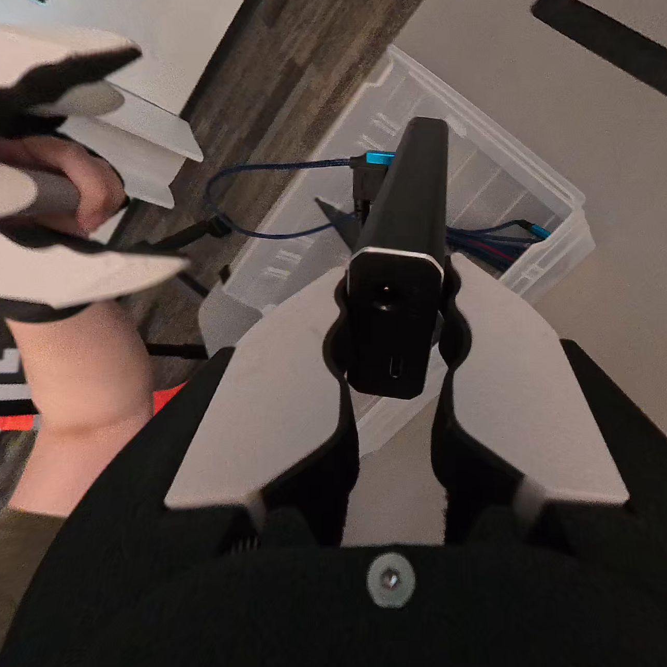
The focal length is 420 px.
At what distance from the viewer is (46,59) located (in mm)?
154

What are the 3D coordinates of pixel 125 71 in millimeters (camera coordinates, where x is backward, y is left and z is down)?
(-2274, 1072, -1414)

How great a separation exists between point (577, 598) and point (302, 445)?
0.044 m

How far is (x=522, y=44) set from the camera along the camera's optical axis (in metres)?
0.324

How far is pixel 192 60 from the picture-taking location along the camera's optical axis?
7.596 ft

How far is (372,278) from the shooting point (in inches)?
4.15

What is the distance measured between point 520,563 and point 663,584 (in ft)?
0.063

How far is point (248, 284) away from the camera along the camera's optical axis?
453 millimetres

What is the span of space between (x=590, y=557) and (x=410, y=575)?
25mm

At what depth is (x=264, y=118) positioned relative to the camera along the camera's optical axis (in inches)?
78.61

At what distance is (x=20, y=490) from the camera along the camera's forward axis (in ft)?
1.504

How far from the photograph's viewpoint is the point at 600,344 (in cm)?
27.1

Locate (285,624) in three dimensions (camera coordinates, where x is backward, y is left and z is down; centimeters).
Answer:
(-5.2, 0.4, 3.2)

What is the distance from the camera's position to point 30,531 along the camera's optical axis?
43.6 cm

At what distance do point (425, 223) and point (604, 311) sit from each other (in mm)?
233

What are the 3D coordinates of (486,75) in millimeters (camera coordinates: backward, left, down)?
(-348, -145, -244)
